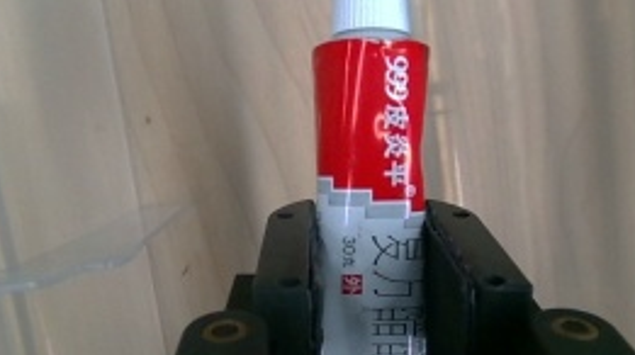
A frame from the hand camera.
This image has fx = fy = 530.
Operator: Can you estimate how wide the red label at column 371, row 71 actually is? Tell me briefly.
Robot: 0.019 meters wide.
